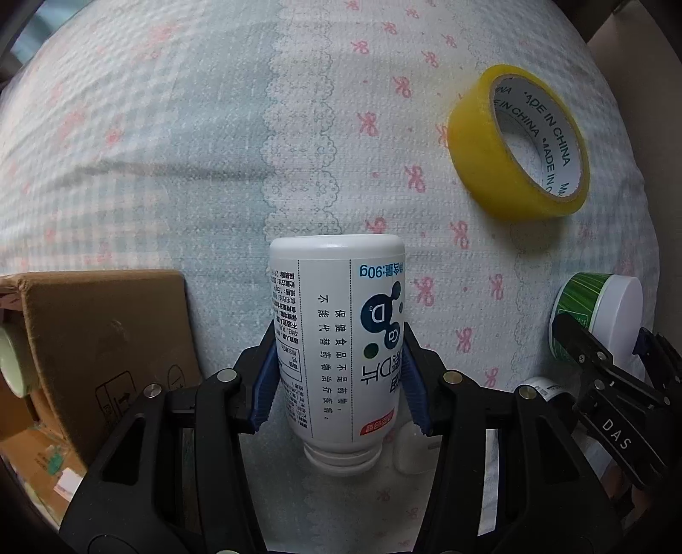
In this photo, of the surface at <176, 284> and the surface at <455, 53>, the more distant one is the surface at <455, 53>.
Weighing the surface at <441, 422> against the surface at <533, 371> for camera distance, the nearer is the surface at <441, 422>.
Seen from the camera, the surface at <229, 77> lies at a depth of 4.9 inches.
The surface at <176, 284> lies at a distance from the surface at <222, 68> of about 5.4 inches.
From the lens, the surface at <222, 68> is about 4.8 inches away.
